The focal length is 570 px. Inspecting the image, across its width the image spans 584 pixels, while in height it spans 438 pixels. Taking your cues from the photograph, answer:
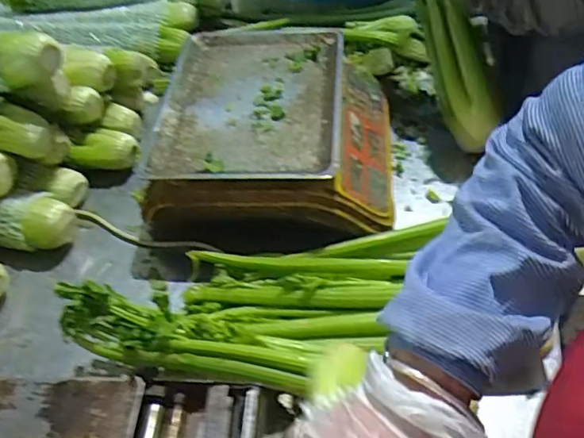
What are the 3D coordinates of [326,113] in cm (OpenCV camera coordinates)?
(4.7, -14.3, 78.1)

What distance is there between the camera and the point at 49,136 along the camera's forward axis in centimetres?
78.2

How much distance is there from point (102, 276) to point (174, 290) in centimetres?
10.9

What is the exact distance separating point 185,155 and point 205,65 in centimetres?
22.7

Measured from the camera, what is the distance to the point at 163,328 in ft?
1.923

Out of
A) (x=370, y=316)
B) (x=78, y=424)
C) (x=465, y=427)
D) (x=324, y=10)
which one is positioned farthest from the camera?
(x=324, y=10)

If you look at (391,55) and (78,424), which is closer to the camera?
(78,424)

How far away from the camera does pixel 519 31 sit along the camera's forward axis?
70.9 centimetres

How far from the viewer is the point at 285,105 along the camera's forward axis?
2.641 feet

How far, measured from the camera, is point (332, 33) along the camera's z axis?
3.071 feet

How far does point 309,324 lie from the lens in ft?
2.014

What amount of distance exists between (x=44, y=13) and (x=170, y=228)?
0.705 metres

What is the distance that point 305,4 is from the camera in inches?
47.21

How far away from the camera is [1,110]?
0.774m

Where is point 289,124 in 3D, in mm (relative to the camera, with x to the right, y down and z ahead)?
(-4, -128, 776)

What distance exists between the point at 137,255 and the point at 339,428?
0.528 metres

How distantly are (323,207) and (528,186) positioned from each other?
0.387 metres

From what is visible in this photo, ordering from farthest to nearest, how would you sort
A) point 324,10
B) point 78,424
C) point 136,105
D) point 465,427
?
point 324,10
point 136,105
point 78,424
point 465,427

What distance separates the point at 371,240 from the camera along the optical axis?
0.689 meters

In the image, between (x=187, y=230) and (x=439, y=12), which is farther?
(x=439, y=12)

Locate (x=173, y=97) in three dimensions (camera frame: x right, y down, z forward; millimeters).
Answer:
(-172, -177, 835)

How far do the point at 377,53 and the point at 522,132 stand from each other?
0.717 meters

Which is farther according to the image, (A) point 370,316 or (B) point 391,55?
(B) point 391,55
